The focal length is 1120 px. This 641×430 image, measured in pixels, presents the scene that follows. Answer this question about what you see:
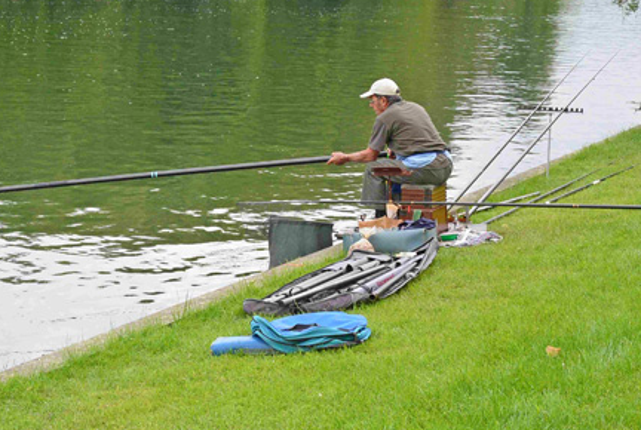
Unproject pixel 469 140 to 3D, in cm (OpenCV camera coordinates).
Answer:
(270, -136, 2030)

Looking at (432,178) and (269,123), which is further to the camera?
(269,123)

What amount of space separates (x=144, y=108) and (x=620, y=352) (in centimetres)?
1665

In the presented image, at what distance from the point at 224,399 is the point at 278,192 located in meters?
9.10

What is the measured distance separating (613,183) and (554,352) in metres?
7.35

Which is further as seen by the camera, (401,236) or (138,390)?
(401,236)

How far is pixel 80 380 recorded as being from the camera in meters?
7.23

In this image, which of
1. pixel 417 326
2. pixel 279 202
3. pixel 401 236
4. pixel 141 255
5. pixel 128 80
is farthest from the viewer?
pixel 128 80

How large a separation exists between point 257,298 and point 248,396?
237 cm

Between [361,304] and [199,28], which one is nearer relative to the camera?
[361,304]

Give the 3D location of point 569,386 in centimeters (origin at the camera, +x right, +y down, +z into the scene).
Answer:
(127, 87, 576)

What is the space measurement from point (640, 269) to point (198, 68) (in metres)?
21.1

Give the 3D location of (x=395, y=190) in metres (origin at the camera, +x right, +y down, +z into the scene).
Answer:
(0.72, -0.23, 10.73)

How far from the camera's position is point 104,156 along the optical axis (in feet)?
56.7

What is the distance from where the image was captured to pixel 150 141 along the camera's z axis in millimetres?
18635

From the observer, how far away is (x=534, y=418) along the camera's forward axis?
17.7ft

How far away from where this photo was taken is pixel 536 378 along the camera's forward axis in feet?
19.3

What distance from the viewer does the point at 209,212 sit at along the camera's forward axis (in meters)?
14.1

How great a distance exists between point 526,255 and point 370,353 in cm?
270

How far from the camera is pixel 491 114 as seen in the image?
23414 mm

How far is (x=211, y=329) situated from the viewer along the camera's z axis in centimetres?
809

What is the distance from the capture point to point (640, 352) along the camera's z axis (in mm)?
6133

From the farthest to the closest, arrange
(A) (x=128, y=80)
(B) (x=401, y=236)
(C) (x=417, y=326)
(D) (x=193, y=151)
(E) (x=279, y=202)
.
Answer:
(A) (x=128, y=80), (D) (x=193, y=151), (E) (x=279, y=202), (B) (x=401, y=236), (C) (x=417, y=326)
